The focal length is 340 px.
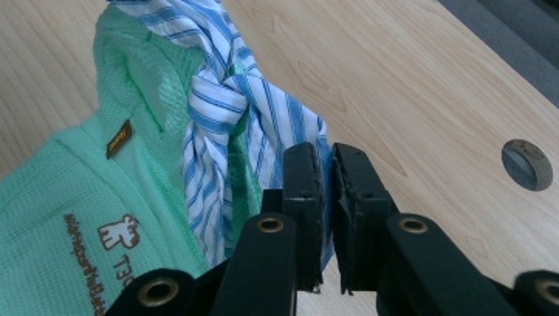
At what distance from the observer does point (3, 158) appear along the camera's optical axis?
22.5 cm

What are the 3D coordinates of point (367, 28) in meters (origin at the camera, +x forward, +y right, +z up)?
(0.317, 0.085, 0.124)

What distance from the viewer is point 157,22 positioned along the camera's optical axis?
0.362 ft

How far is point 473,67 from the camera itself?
1.037 ft

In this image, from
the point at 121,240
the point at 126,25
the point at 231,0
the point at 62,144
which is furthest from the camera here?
the point at 231,0

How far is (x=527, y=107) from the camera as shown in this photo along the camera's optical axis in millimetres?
305

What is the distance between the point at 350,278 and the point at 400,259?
0.018m

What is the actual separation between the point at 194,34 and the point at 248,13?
22.6 cm

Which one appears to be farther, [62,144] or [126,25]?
[62,144]

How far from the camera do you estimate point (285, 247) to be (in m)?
0.063

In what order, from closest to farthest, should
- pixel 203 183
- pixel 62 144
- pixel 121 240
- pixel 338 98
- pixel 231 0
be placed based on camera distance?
pixel 203 183, pixel 121 240, pixel 62 144, pixel 338 98, pixel 231 0

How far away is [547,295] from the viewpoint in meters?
0.053

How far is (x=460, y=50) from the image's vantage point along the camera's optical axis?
32.3cm

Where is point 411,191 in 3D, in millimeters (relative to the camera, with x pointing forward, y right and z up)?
(254, 101, -25)

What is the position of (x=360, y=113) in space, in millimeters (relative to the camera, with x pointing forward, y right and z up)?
(276, 67, 37)

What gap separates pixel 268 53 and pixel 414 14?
0.540 feet

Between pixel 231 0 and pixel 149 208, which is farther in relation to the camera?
pixel 231 0

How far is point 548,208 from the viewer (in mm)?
264

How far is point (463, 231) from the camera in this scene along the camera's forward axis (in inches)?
9.69

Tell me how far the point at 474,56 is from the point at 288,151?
1.039 ft

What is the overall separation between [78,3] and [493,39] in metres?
1.239

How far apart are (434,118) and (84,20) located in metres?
0.304
